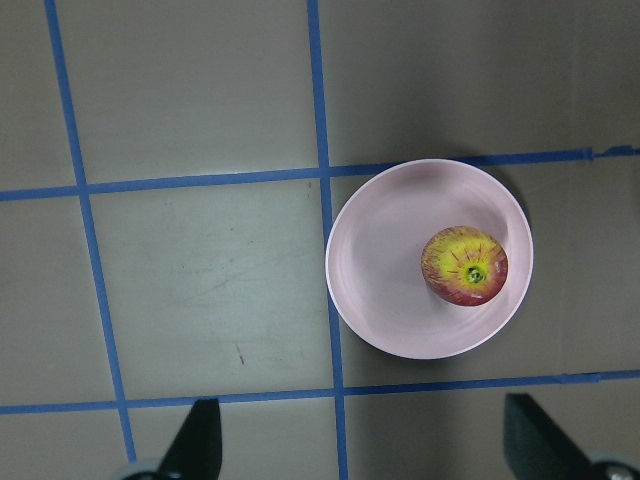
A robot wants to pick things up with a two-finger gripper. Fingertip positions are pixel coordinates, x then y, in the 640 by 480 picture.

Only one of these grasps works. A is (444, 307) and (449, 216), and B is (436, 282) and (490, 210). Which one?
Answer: A

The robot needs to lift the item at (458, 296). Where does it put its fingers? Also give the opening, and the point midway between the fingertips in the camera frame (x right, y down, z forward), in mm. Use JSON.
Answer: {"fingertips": [[425, 296], [497, 228]], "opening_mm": 90, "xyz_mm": [126, 22, 426]}

